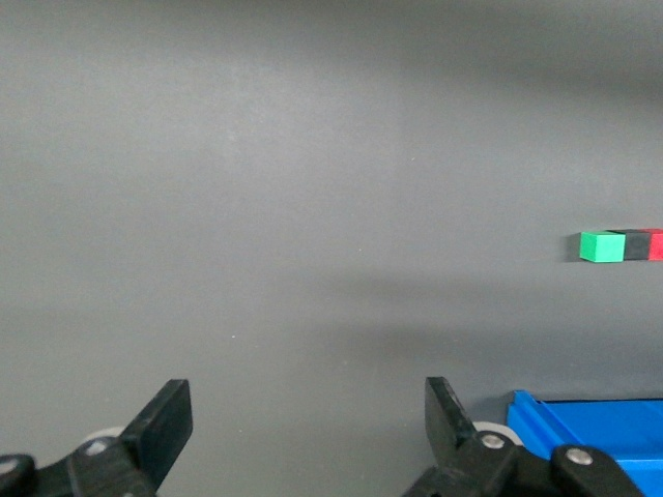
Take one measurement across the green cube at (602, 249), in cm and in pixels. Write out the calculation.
Actual size ≈ 4.0 cm
Edges: (602, 231), (602, 262)
Size in the image = 262 - 231 = 31 px
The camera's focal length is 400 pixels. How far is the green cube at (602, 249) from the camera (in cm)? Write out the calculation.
Distance from the camera = focal length · actual size / size in the image = 400 · 4.0 / 31 = 51.6 cm
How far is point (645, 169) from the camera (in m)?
0.525
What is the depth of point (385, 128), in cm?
51.0
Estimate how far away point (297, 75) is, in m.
0.497
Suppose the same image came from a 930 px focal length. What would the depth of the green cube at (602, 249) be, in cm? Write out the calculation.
Distance from the camera = focal length · actual size / size in the image = 930 · 4.0 / 31 = 120.0 cm
